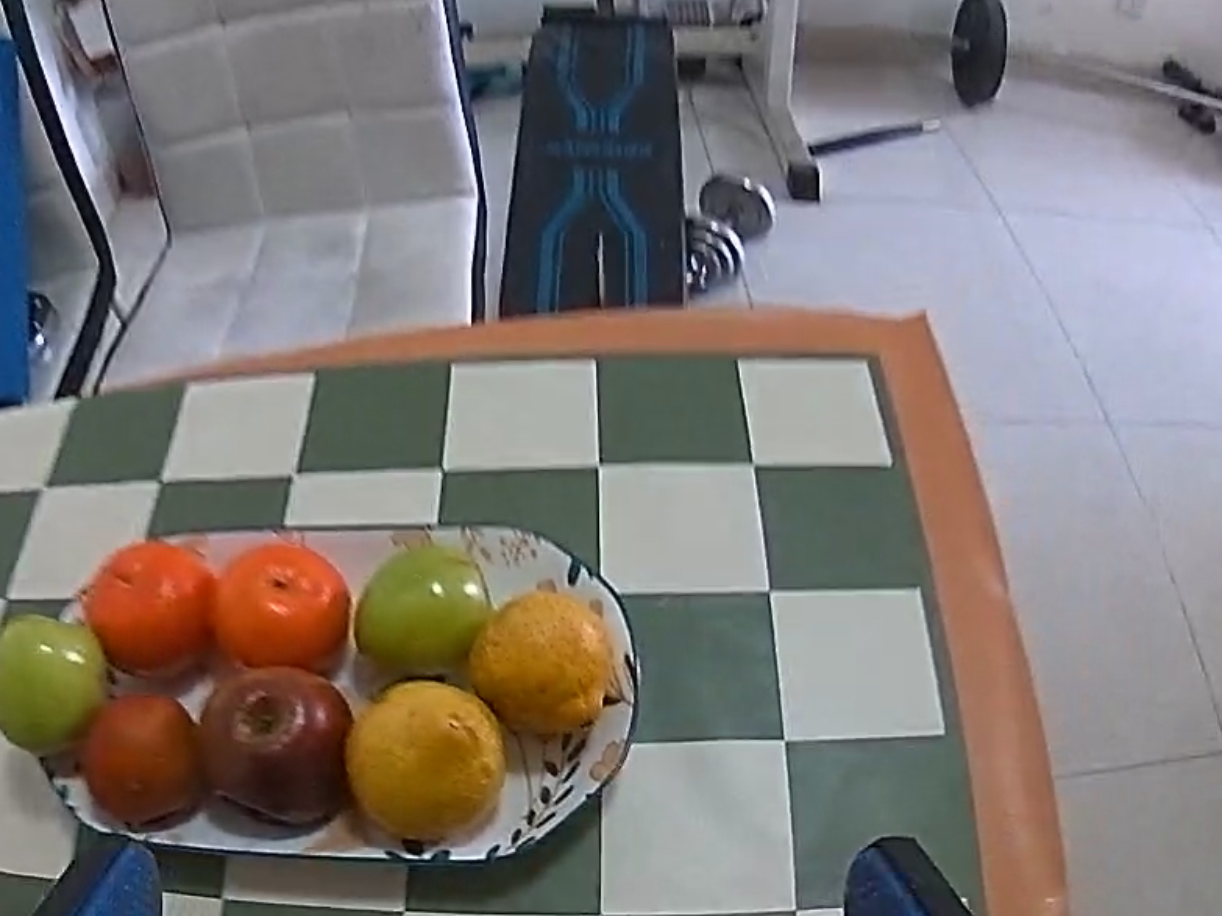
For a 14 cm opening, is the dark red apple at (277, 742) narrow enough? Yes.
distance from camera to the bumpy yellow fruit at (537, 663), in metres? 0.368 m.
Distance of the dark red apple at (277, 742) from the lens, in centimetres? 36.0 cm.
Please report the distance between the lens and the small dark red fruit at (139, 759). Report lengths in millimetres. 366 mm.
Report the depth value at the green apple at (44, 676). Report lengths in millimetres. 374 mm.
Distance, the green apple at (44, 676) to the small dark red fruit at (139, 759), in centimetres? 5.7 cm.
